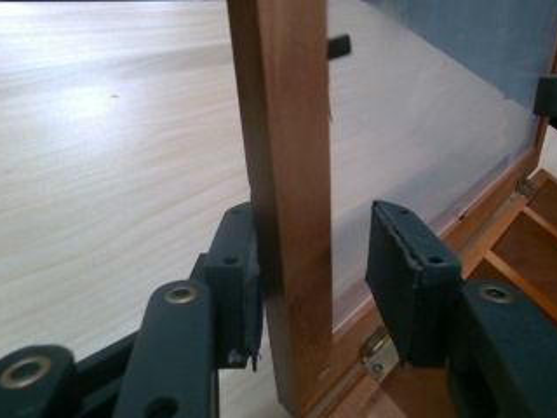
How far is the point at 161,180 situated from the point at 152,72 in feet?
0.38

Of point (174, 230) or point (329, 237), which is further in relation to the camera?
point (174, 230)

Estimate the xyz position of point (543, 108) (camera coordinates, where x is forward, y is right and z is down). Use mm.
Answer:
(220, 156, -59)

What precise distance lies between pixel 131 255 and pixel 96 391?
0.13m

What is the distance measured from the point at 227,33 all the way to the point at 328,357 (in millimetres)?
351

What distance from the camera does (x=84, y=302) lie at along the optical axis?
16.4 cm

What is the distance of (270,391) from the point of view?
0.16 metres

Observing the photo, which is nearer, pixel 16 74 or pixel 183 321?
pixel 183 321

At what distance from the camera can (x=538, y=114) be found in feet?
0.74

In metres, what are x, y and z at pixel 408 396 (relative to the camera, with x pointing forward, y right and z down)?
(0.173, 0.060, 0.087)

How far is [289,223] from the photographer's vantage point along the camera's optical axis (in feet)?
0.24

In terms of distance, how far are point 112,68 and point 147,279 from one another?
0.18 metres

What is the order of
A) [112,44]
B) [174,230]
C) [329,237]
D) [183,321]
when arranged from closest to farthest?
[183,321] < [329,237] < [174,230] < [112,44]

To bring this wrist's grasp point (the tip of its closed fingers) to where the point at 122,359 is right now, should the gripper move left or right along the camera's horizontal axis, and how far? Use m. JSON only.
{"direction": "left", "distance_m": 0.037}

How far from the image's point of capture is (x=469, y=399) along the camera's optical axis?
6.4 centimetres

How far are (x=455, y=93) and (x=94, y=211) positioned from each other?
0.18 metres

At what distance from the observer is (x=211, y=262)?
73mm

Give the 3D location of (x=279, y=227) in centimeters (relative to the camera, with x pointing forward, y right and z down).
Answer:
(7.3, 0.0, 0.4)

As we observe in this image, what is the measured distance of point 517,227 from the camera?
0.22m

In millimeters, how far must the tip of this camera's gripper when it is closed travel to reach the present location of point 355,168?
26

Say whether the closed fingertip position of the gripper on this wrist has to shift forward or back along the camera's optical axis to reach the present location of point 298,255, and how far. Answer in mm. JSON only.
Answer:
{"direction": "back", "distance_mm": 34}

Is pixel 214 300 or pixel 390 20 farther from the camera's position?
pixel 390 20

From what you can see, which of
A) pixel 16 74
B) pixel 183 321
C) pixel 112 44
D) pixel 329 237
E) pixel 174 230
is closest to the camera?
pixel 183 321

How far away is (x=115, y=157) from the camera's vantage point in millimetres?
224

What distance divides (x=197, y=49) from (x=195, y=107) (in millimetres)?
88

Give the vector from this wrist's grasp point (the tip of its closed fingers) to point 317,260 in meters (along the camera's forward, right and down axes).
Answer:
(-0.029, -0.001, 0.004)

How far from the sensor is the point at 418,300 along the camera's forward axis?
0.07 meters
